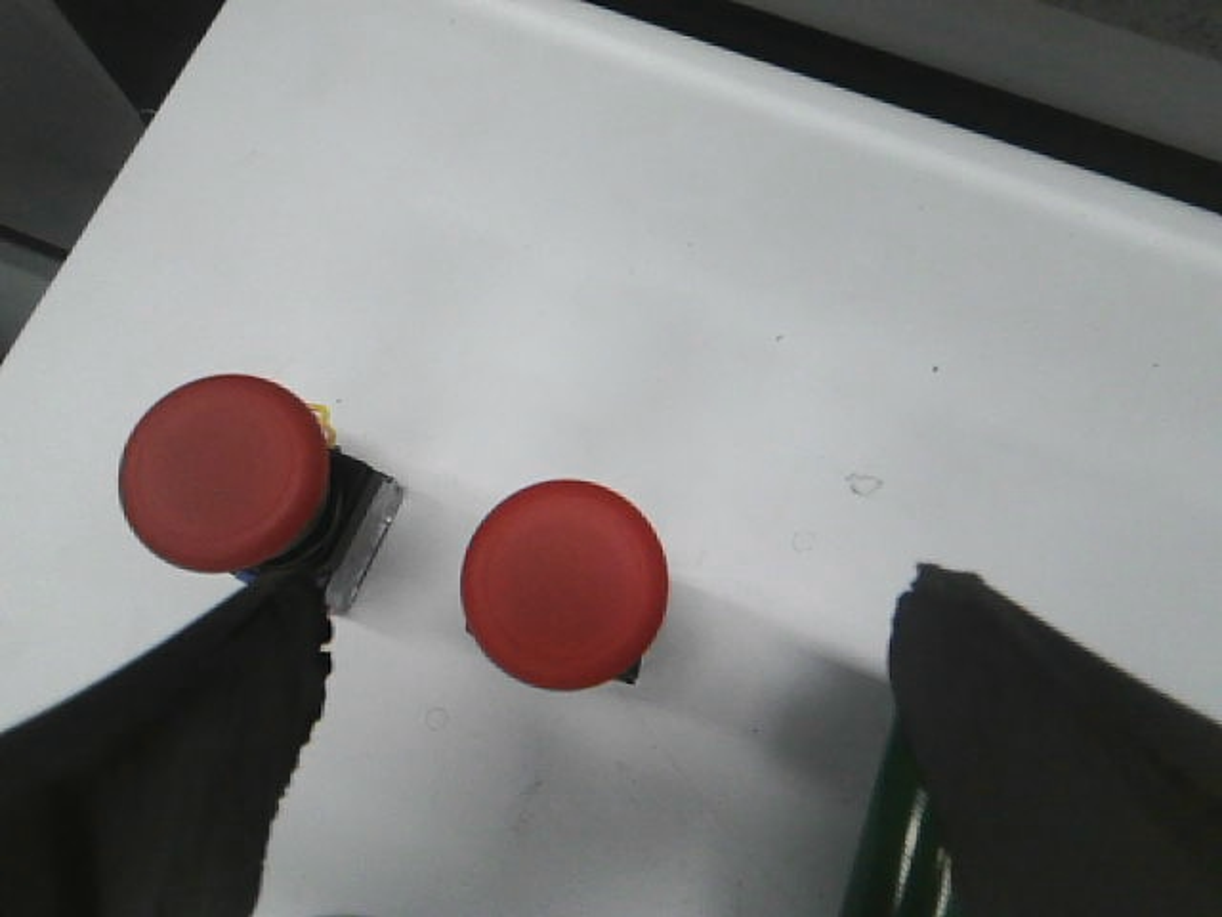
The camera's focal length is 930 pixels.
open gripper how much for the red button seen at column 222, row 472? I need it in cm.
3.8 cm
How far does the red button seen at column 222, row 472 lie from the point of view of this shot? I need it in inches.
6.9 in
